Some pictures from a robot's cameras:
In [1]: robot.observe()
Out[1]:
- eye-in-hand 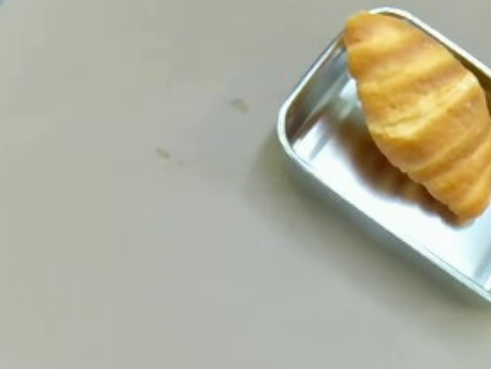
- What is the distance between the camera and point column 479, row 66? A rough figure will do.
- 38 cm from the camera.
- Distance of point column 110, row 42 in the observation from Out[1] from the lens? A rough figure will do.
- It's roughly 43 cm from the lens.
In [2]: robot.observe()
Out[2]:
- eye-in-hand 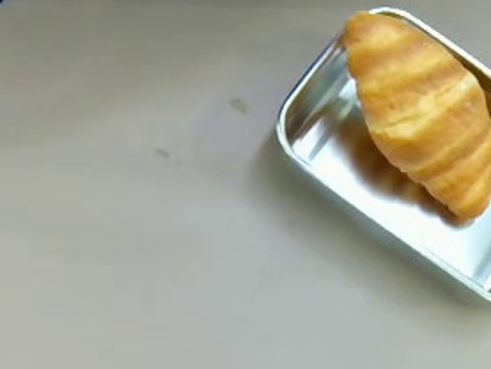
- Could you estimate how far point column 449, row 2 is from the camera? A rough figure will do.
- 46 cm.
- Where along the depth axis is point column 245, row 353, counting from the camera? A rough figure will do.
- Its depth is about 37 cm.
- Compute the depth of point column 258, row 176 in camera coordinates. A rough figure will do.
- Somewhere near 41 cm.
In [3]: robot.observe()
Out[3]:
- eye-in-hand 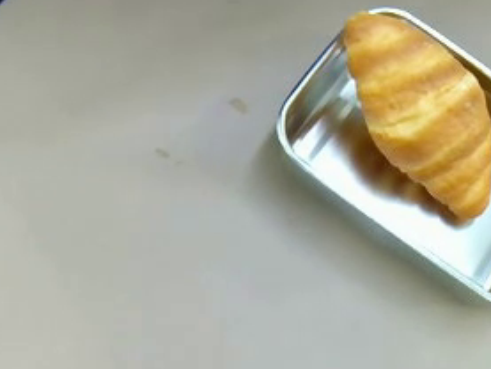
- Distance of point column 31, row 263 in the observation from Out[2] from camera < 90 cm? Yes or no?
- yes
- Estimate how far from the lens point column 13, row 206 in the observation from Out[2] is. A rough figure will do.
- It's about 39 cm away.
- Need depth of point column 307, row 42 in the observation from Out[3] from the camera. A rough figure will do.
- 44 cm, roughly.
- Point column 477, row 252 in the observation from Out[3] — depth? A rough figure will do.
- 40 cm.
